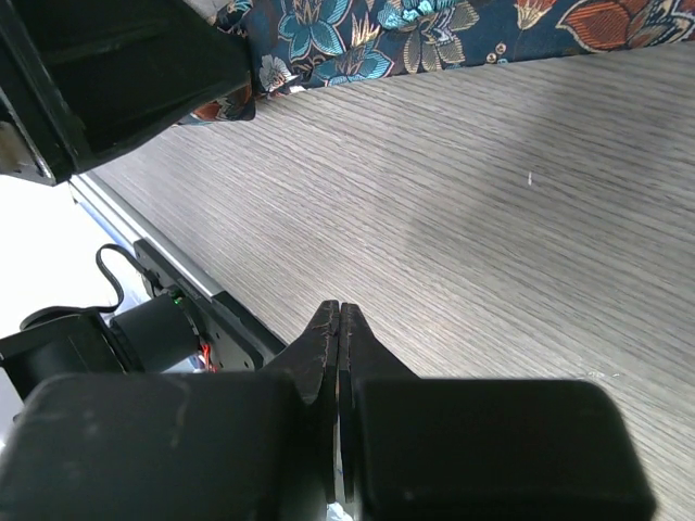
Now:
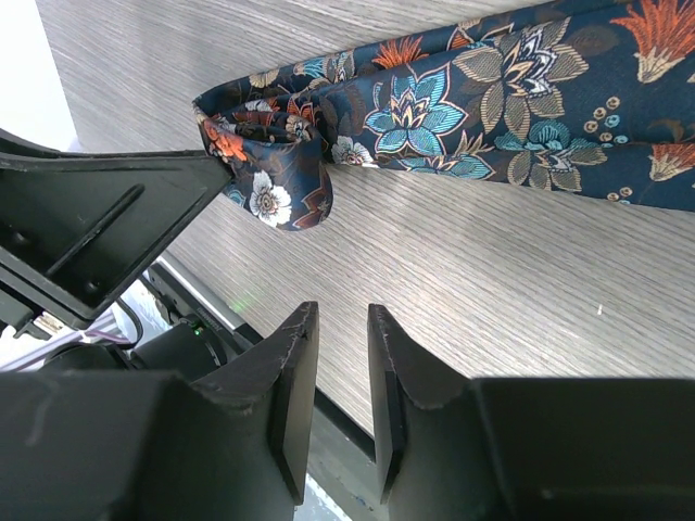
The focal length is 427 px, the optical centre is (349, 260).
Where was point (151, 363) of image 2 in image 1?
[131, 332]
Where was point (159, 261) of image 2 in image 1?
[144, 236]
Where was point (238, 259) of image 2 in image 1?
[208, 215]
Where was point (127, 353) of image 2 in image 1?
[105, 319]
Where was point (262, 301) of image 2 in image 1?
[232, 256]
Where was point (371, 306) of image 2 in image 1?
moved
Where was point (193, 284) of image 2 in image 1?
[174, 255]
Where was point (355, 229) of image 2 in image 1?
[302, 149]
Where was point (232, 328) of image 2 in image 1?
[210, 295]
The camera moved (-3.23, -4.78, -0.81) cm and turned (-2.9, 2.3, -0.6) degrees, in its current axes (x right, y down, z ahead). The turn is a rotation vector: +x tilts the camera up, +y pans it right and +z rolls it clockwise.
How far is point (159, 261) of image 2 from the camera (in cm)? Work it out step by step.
In image 1: (144, 236)
Lens distortion: small
Corrected for the turn = (144, 236) rotated by (2.9, -2.3, 0.6) degrees = (122, 211)
Disparity in y = 211 - 261 = -50 px
Pixels from centre = 211 - 260 = -49 px
Depth = (focal length * move down - pixels from centre * move ahead) / disparity = (427 * (-4.78) - (-49) * (-0.81)) / (-50) = (-2041.06 - 39.69) / (-50) = -2080.75 / (-50) = 41.6 cm
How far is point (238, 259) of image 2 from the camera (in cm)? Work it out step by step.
In image 1: (208, 215)
Lens distortion: small
Corrected for the turn = (208, 215) rotated by (2.9, -2.3, 0.6) degrees = (188, 191)
Disparity in y = 191 - 259 = -68 px
Pixels from centre = 191 - 260 = -69 px
Depth = (focal length * move down - pixels from centre * move ahead) / disparity = (427 * (-4.78) - (-69) * (-0.81)) / (-68) = (-2041.06 - 55.89) / (-68) = -2096.95 / (-68) = 30.8 cm
